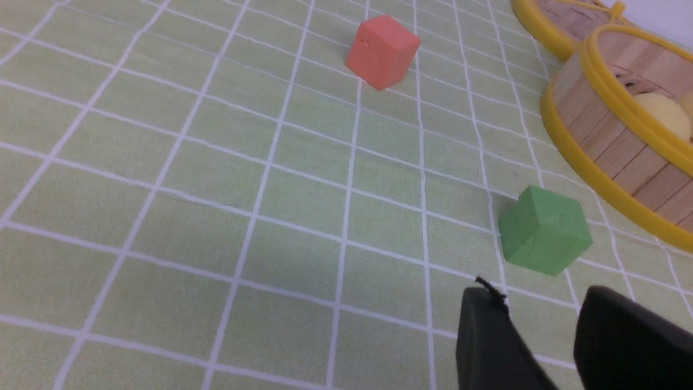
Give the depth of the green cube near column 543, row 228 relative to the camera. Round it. 11 in
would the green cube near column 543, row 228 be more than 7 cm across No
